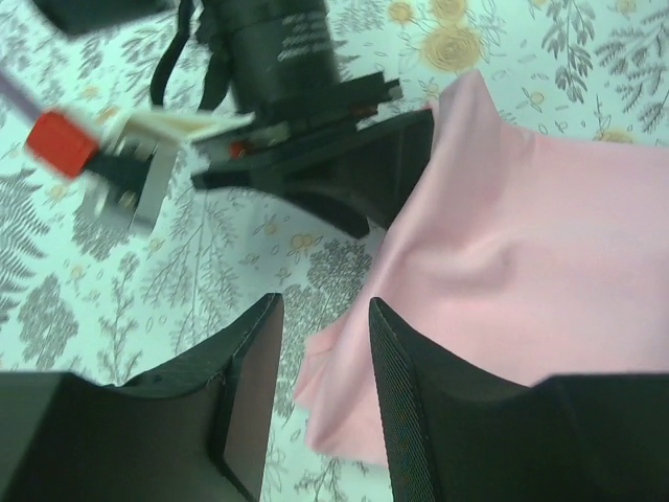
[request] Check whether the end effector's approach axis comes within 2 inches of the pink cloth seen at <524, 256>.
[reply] no
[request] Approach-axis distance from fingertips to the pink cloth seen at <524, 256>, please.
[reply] roughly 72 millimetres
